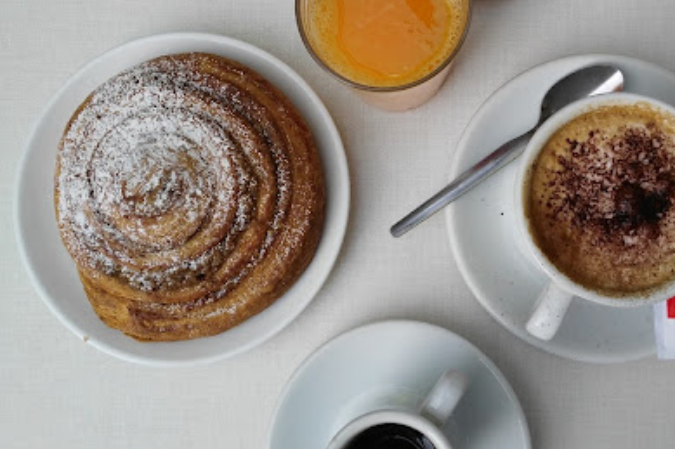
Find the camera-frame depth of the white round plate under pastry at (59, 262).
roughly 25.3 in
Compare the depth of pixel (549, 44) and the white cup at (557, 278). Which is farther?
pixel (549, 44)
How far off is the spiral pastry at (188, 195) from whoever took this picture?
roughly 23.7 in
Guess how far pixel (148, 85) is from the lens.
roughly 24.2 in
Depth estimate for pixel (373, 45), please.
roughly 24.1 in
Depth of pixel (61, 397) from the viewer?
roughly 25.7 in
